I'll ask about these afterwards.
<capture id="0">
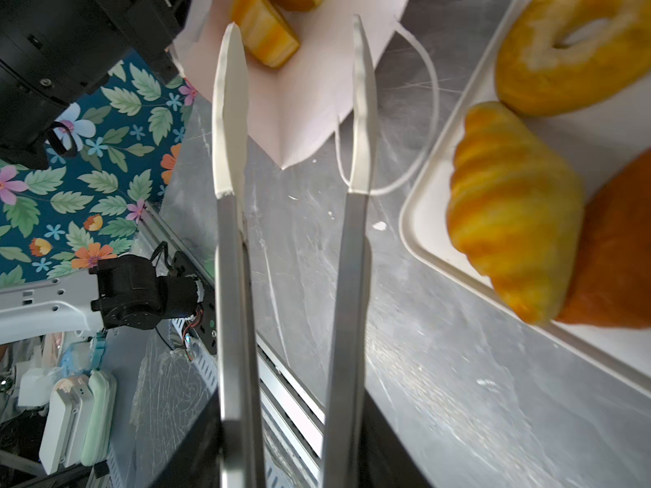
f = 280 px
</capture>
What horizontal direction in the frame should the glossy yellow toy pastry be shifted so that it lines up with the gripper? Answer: Left
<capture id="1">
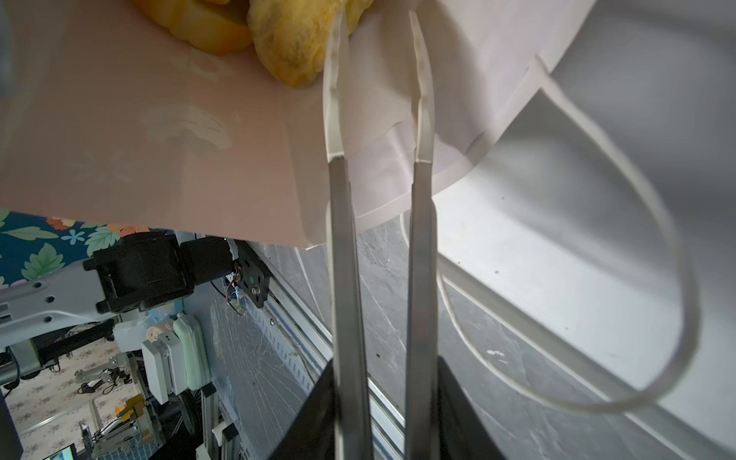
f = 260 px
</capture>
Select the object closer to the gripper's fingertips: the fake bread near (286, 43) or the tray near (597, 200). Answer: The tray
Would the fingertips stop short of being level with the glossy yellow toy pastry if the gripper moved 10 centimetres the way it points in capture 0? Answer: Yes
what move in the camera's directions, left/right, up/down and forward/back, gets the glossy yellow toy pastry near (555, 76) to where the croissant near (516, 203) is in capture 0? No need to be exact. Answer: Left 4 centimetres, down 8 centimetres, back 2 centimetres
